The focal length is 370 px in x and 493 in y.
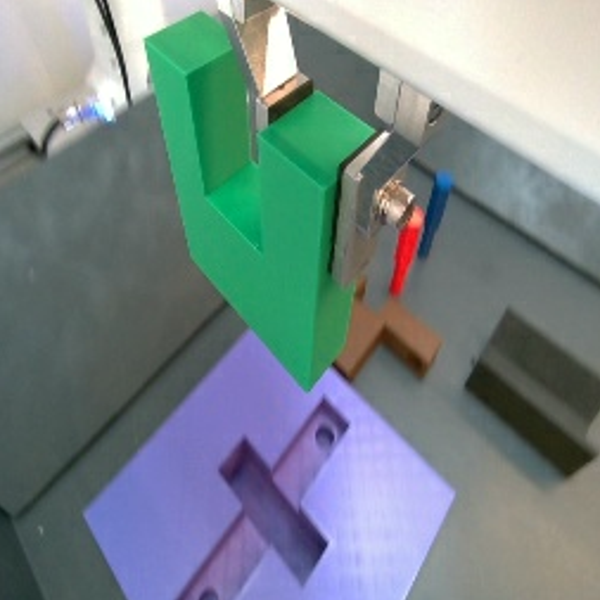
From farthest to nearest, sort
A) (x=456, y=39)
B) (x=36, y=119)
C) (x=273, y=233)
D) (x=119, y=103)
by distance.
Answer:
(x=36, y=119)
(x=119, y=103)
(x=273, y=233)
(x=456, y=39)

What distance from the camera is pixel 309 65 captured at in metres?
0.555

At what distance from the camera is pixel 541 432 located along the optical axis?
1.260 ft

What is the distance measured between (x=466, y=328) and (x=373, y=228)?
39.9 centimetres

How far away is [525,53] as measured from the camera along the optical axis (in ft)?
0.207

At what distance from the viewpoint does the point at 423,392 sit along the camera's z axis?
43.2 centimetres

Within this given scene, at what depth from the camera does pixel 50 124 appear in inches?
24.11

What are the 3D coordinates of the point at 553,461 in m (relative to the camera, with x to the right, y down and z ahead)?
(0.265, 0.127, 0.390)

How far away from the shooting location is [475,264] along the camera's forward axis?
52.8 centimetres

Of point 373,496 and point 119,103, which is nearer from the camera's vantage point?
point 373,496

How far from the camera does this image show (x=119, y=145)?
0.404m

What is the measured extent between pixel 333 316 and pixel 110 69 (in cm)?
53.0

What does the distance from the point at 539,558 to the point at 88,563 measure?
1.394 feet

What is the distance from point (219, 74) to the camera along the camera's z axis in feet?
0.521

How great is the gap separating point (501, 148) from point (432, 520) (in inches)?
17.42

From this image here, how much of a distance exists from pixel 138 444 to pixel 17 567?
0.123 metres

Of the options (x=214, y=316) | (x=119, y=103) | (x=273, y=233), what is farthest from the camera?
(x=119, y=103)

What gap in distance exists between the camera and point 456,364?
0.450 meters

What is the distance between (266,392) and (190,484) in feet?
0.309

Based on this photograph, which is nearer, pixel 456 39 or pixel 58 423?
pixel 456 39

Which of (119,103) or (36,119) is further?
(36,119)

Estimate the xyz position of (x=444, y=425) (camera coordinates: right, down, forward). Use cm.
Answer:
(16.0, 10.5, 41.2)

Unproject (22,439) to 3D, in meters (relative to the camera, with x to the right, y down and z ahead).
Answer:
(-0.272, 0.103, 0.354)
